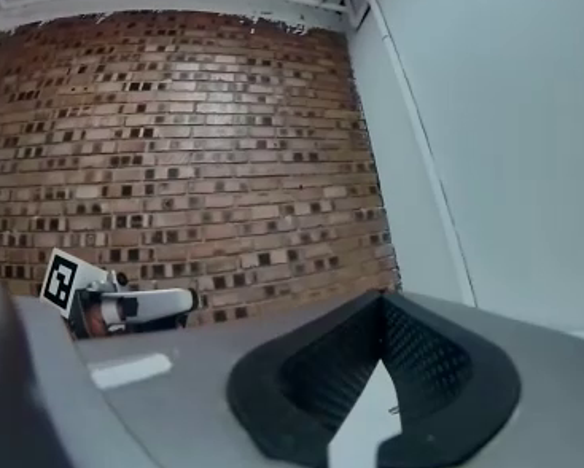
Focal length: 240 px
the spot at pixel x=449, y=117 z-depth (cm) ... 58.7
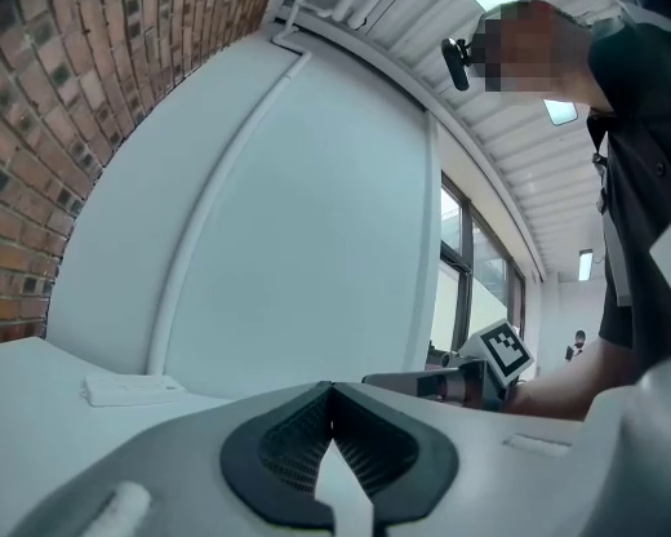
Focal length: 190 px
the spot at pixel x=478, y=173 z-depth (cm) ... 158.8
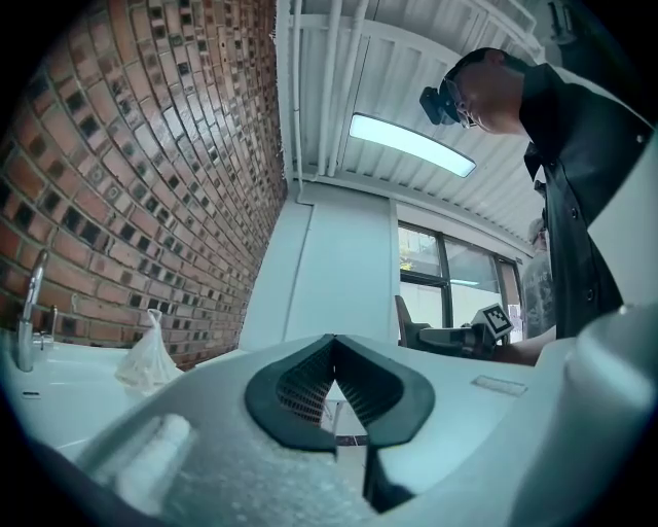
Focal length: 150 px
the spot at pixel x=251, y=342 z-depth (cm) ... 113.5
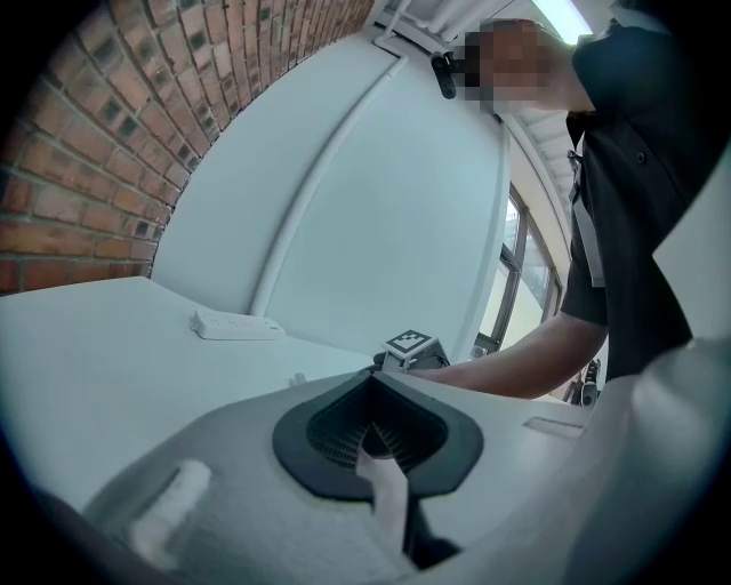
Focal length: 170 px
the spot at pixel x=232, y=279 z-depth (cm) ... 43.3
